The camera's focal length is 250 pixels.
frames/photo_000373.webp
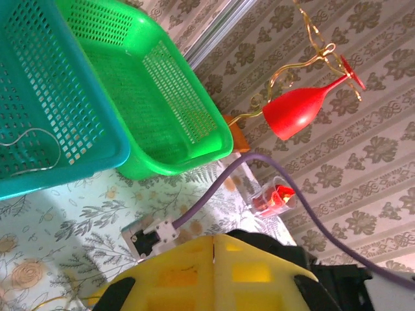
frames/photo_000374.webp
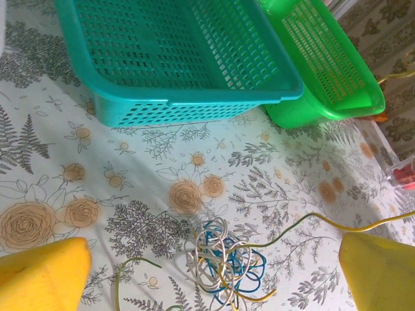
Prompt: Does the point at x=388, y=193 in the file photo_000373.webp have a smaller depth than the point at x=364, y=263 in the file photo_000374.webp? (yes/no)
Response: No.

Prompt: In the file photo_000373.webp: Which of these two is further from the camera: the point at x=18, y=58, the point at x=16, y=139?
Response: The point at x=18, y=58.

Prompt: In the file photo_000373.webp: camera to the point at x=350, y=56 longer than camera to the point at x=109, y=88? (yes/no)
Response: Yes.

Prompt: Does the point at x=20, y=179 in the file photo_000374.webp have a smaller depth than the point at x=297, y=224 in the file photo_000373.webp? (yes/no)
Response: Yes.

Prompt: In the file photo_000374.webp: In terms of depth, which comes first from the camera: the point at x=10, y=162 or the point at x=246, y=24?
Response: The point at x=10, y=162.

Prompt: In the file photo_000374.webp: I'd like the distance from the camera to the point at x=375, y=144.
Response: 59.1 cm.

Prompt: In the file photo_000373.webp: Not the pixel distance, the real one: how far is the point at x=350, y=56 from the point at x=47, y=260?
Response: 70.9 cm.

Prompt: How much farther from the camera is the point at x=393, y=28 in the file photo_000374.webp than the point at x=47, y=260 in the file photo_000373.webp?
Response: 36.9 cm.

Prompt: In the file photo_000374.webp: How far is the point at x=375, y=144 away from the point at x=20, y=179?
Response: 67.2 cm.

